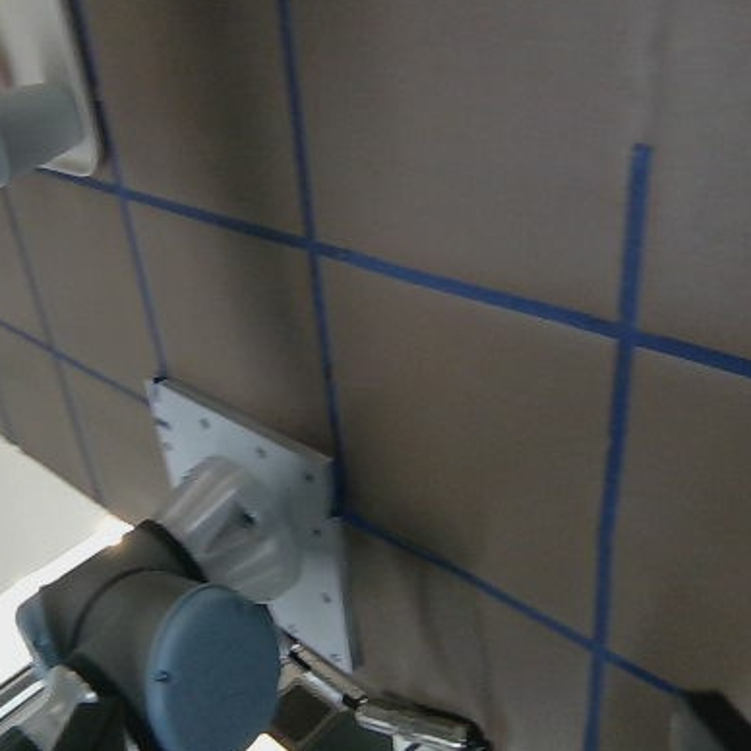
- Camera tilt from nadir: 53 deg
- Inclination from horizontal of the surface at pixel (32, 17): 1 deg
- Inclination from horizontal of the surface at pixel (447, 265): 0 deg
